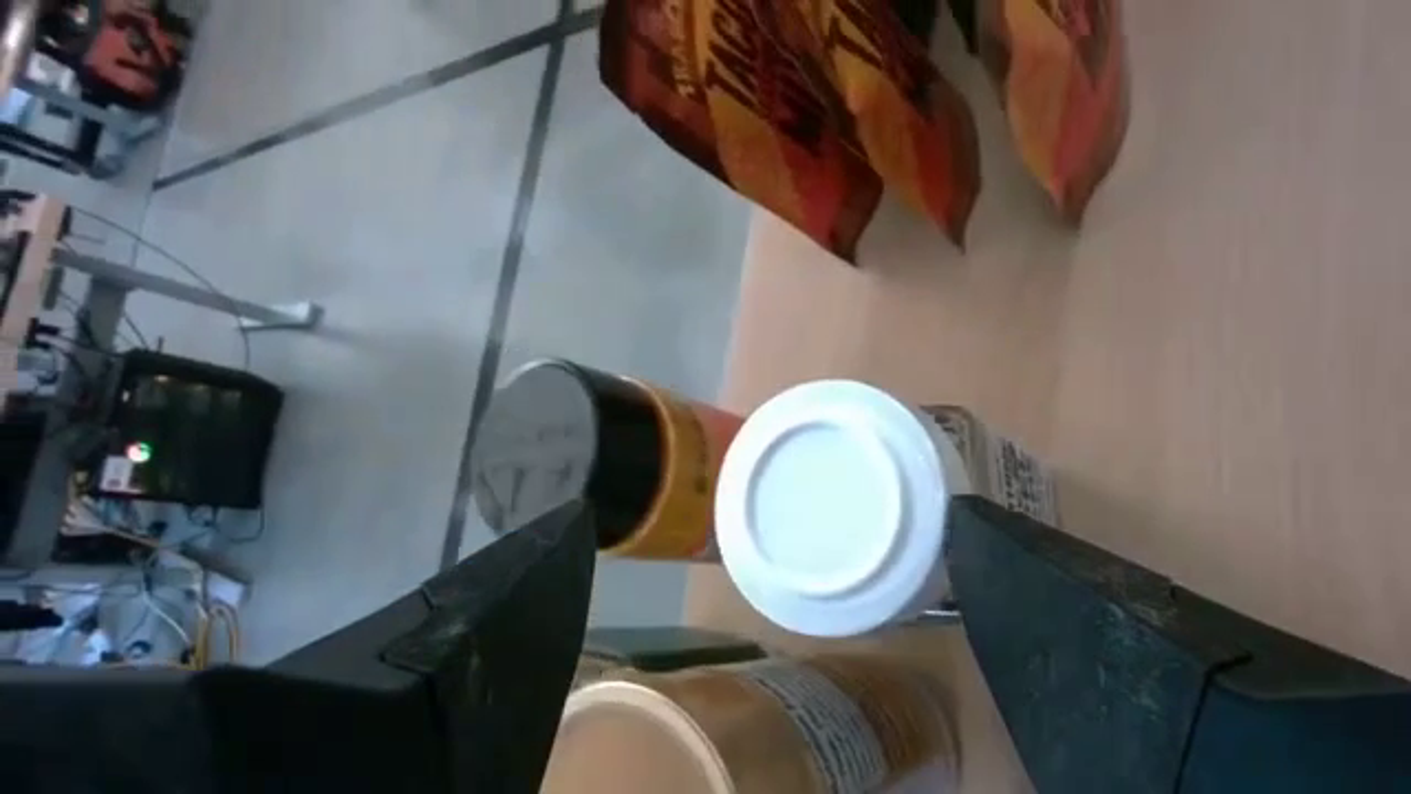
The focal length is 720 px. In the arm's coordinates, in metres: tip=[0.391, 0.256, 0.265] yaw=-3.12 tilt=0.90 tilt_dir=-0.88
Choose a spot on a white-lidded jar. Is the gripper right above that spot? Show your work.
White-lidded jar: at (827, 508)
Spot straight below the gripper: (819, 536)
Error right in the image: about 0.001 m
Error up in the image: about 0.004 m
Image right, in the arm's axes = (cos(yaw), sin(yaw)) = (cos(-3.12), sin(-3.12)) = (-1.000, -0.022)
Image up, in the arm's axes = (-sin(yaw), cos(yaw)) = (0.022, -1.000)
Move = error right * image right + error up * image up = 0.001 * (-1.000, -0.022) + 0.004 * (0.022, -1.000) = (-0.001, -0.004) m
Target = tip + move = (0.391, 0.256) + (-0.001, -0.004) = (0.390, 0.252) m
Distance to move = sqrt((-0.001)^2 + (-0.004)^2) = 0.004 m
Lined up (within 0.02 m)? 0.004 < 0.02, so yes
